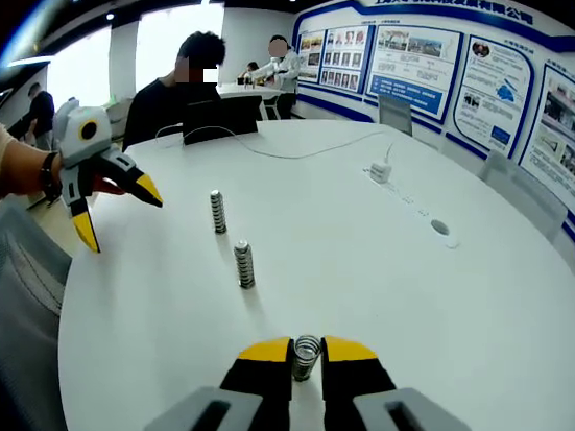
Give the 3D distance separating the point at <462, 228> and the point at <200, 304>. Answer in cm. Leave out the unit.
45.3
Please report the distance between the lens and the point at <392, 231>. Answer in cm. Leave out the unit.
30.2
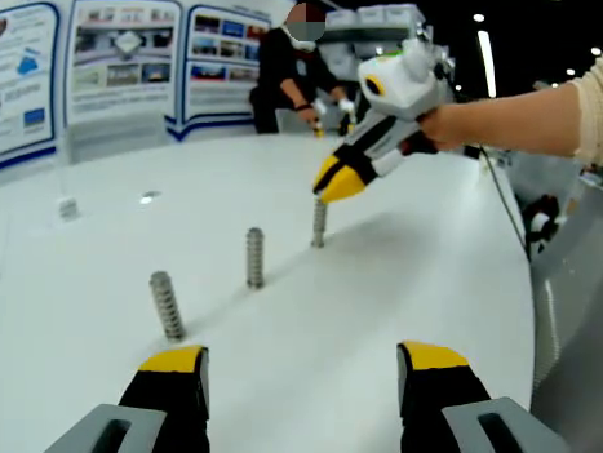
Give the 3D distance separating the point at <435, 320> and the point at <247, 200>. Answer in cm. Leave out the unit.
34.9
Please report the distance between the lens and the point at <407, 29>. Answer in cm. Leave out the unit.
180.3
